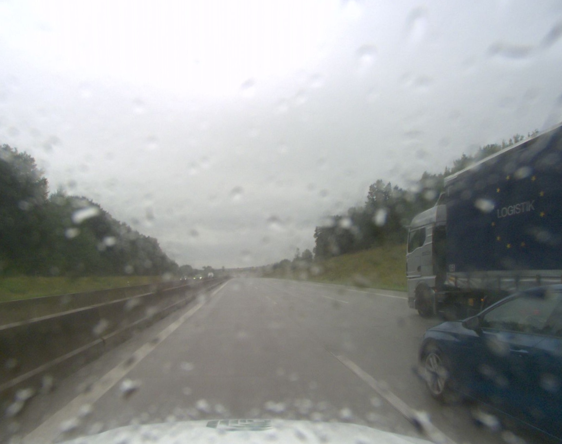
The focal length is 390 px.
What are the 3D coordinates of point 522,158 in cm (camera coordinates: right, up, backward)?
(484, 120, -904)

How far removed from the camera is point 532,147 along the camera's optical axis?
878 cm

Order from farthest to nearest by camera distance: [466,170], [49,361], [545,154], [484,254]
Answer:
[466,170], [484,254], [545,154], [49,361]

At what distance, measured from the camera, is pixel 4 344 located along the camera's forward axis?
4097mm

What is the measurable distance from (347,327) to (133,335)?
5.51m

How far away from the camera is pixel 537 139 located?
8730mm

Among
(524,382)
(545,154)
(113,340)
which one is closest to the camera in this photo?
(524,382)

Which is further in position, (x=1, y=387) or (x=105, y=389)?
(x=105, y=389)

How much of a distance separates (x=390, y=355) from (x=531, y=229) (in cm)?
394

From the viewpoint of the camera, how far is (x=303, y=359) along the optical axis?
6710 mm

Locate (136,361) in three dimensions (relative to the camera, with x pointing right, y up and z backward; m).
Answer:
(-2.53, -2.39, -6.33)

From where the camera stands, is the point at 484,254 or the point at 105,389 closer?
the point at 105,389

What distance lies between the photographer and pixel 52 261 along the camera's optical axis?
73281 millimetres

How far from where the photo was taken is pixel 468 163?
10.7m

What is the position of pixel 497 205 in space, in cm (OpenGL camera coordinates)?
(476, 29, -972)

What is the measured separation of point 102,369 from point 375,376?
163 inches

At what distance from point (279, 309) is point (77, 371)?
10595 mm

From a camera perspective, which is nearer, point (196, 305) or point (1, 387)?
point (1, 387)

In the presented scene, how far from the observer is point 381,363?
6430mm

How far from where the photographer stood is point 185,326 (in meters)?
10.4

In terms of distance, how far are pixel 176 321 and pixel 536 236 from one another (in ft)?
30.6

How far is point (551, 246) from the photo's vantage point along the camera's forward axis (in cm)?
789

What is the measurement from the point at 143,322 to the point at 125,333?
1.33 m
